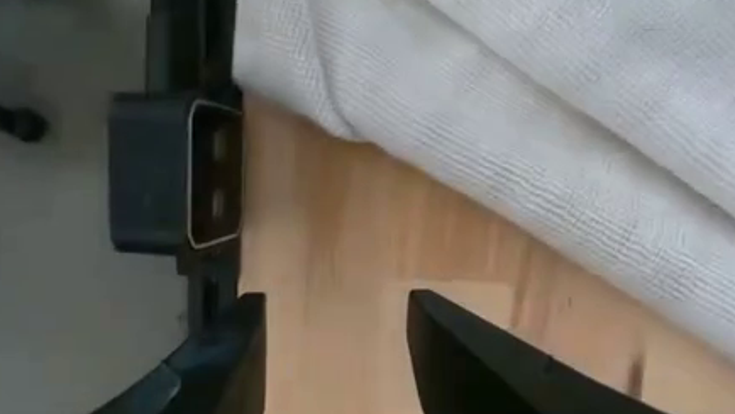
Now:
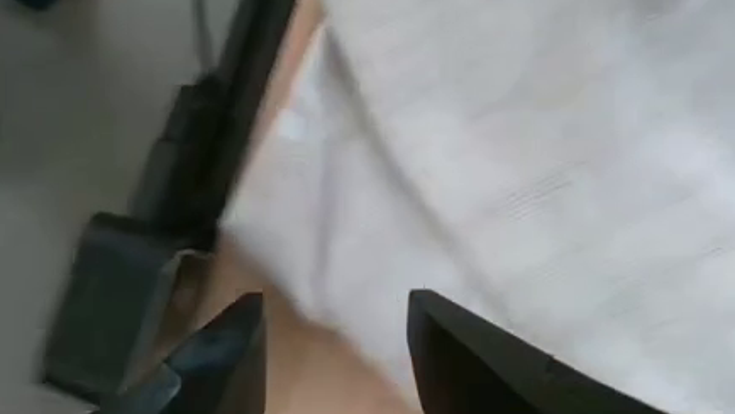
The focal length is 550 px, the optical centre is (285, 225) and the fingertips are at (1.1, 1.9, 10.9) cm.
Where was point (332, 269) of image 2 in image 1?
[341, 87]
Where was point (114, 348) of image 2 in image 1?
[165, 205]
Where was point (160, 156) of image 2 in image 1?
[154, 28]
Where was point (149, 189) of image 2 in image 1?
[155, 58]
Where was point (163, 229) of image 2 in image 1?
[177, 90]
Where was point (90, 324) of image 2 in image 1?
[140, 188]
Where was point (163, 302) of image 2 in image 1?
[192, 149]
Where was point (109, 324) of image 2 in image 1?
[154, 182]
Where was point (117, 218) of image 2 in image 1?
[138, 94]
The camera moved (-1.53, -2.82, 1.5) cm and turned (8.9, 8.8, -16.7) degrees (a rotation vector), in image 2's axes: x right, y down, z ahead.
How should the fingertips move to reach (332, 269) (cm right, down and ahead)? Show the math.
Same point in image 1: (341, 87)
Lens distortion: small
With the camera's turn undone = (341, 87) rotated by (-8.9, -8.8, 16.7) degrees = (281, 184)
Parallax in y = 184 - 269 = -85 px
Pixels from centre = 184 - 225 = -41 px
Depth = (focal length * move down - pixels from centre * move ahead) / parallax = (550 * (-2.82) - (-41) * 1.5) / (-85) = (-1551 - (-61.5)) / (-85) = -1489.5 / (-85) = 17.5 cm
Right of the camera = (x - centre x) * depth / focal length = (332 - 285) * 17.5 / 550 = 1.5 cm
Down from the camera = (y - centre y) * depth / focal length = (269 - 225) * 17.5 / 550 = 1.4 cm
From the fingertips = (right, down, depth) - fingertips = (1.5, 1.4, 17.5) - (1.1, 1.9, 10.9) = (0.4, -0.5, 6.6) cm
If I closed now, would that point be between the fingertips? no
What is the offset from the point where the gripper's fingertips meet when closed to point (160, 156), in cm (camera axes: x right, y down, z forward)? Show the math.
Same point in image 1: (154, 28)
Lens distortion: small
With the camera's turn undone = (154, 28) rotated by (-8.9, -8.8, 16.7) degrees = (121, 72)
Parallax in y = 72 - 156 = -84 px
Pixels from centre = 72 - 225 = -153 px
Depth = (focal length * move down - pixels from centre * move ahead) / parallax = (550 * (-2.82) - (-153) * 1.5) / (-84) = (-1551 - (-229.5)) / (-84) = -1321.5 / (-84) = 15.7 cm
Right of the camera = (x - centre x) * depth / focal length = (160 - 285) * 15.7 / 550 = -3.6 cm
Down from the camera = (y - centre y) * depth / focal length = (156 - 225) * 15.7 / 550 = -2.0 cm
From the fingertips = (right, down, depth) - fingertips = (-3.6, -2.0, 15.7) - (1.1, 1.9, 10.9) = (-4.7, -3.9, 4.8) cm
If I closed now, would that point be between the fingertips? no
